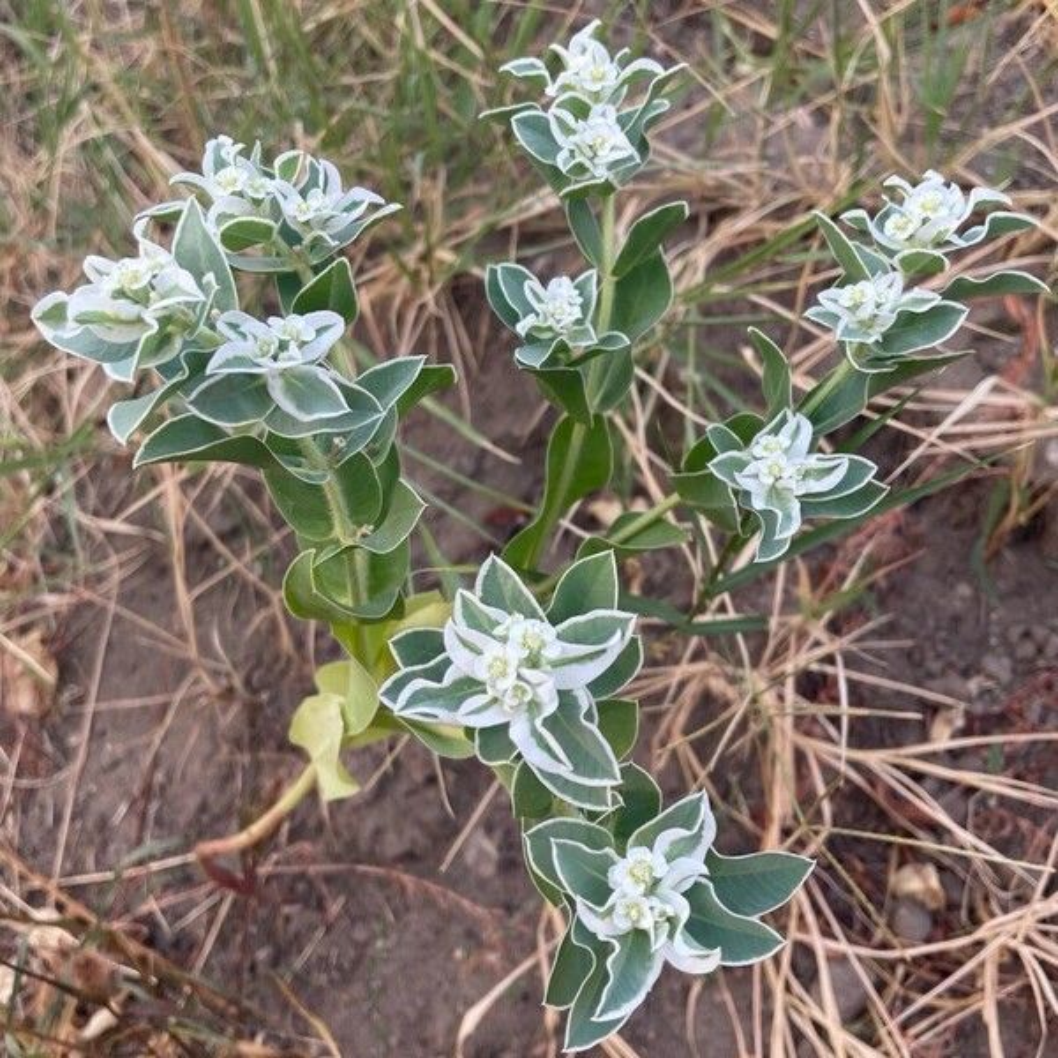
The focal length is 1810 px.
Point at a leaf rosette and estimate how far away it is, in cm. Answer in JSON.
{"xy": [651, 907], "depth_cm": 51.1}
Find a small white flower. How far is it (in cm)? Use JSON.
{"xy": [930, 216], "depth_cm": 54.1}
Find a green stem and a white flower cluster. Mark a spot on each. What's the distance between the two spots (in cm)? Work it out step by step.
Green stem: at (593, 371), depth ≈ 62.2 cm
White flower cluster: at (521, 679), depth ≈ 50.2 cm
Offset across the image ≈ 9.9 cm
Depth offset = 62.2 - 50.2 = 12.0 cm
Distance = √(offset across the image² + depth offset²) = √(9.9² + 12.0²) = 15.6 cm
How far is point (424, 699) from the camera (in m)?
0.514
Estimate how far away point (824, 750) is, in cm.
70.8
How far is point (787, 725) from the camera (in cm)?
71.4
